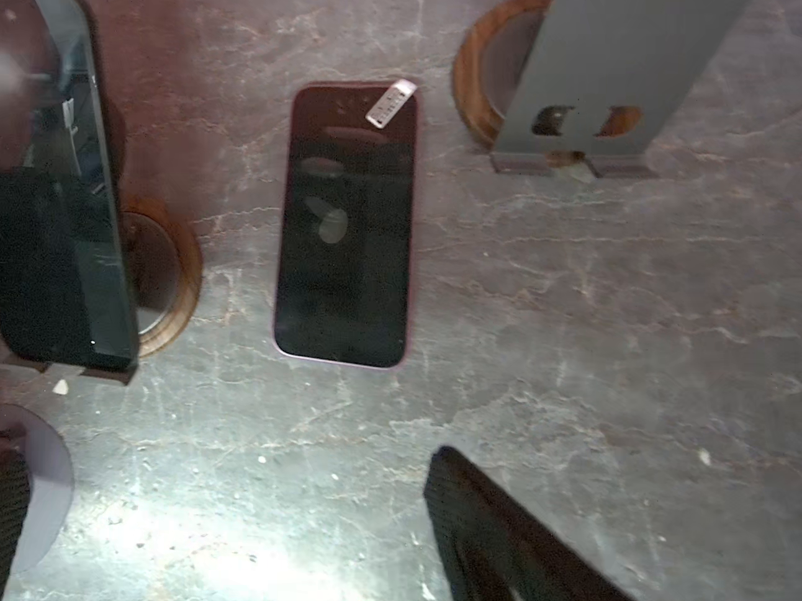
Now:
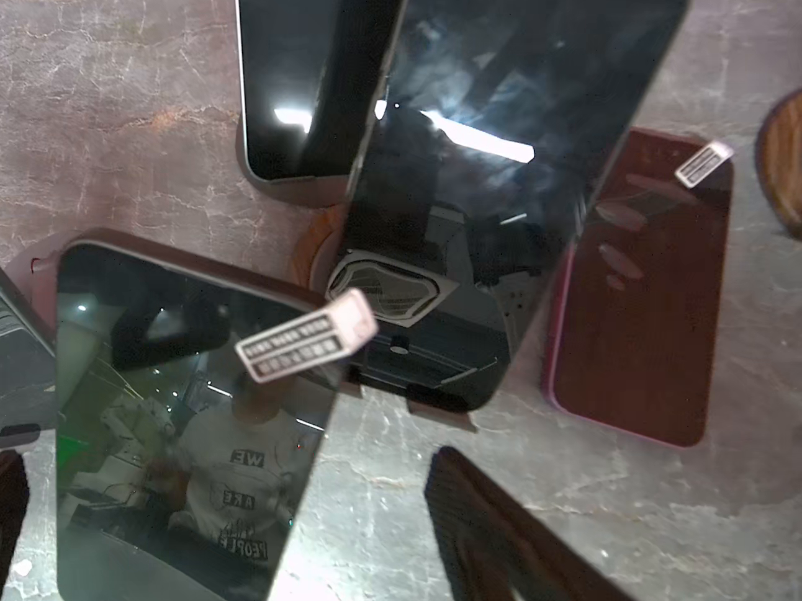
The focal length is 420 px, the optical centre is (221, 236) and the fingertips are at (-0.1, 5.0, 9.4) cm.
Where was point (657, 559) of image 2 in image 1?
[381, 474]
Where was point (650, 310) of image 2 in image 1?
[354, 249]
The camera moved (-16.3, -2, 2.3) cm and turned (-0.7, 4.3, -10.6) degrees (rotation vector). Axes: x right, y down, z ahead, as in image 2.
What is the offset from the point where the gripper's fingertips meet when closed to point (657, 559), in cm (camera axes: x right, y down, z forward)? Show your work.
Match in image 1: (381, 474)
Lens distortion: small
With the camera's turn undone = (381, 474) rotated by (0.7, -4.3, 10.6) degrees = (301, 484)
Parallax in x = 301 - 657 = -356 px
Pixels from centre = 301 - 221 = 80 px
Depth = (focal length × move right - pixels from centre × move ahead) / parallax = (420 × (-16.3) - 80 × 2.3) / (-356) = (-6846 - 184) / (-356) = -7030 / (-356) = 19.7 cm
Right of the camera ≈ 20.6 cm
Down from the camera ≈ 14.3 cm
From the fingertips = (right, down, depth) - fingertips = (20.6, 14.3, 19.7) - (-0.1, 5.0, 9.4) = (20.7, 9.3, 10.3) cm
Between the fingers? no
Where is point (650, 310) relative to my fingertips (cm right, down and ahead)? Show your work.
Match in image 1: (354, 249)
Lens distortion: small
With the camera's turn undone = (354, 249) rotated by (0.7, -4.3, 10.6) degrees = (316, 265)
Parallax in x = 316 - 650 = -334 px
Pixels from centre = 316 - 221 = 95 px
Depth = (focal length × move right - pixels from centre × move ahead) / parallax = (420 × (-16.3) - 95 × 2.3) / (-334) = (-6846 - 218.5) / (-334) = -7064.5 / (-334) = 21.2 cm
Right of the camera ≈ 21.7 cm
Down from the camera ≈ 3.5 cm
From the fingertips = (right, down, depth) - fingertips = (21.7, 3.5, 21.2) - (-0.1, 5.0, 9.4) = (21.8, -1.5, 11.8) cm
Between the fingers? no
